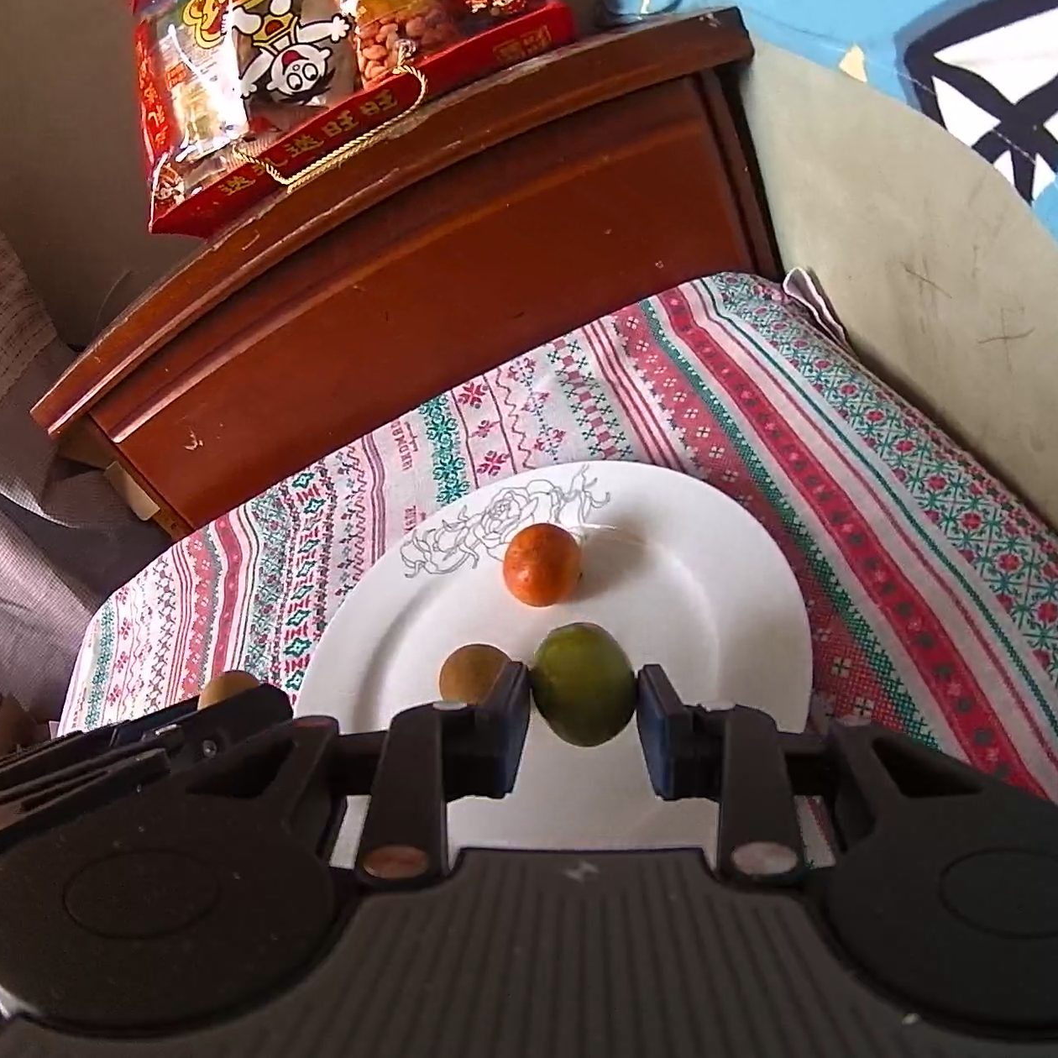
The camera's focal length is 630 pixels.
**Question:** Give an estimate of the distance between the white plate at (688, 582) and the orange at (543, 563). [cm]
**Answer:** Roughly 5.3 cm.

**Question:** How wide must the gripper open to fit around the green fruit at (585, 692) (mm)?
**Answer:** Roughly 24 mm.

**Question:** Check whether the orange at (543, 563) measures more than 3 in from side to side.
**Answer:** No.

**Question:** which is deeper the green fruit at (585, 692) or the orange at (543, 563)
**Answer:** The orange.

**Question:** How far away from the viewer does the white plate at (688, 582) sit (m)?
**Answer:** Roughly 0.223 m.

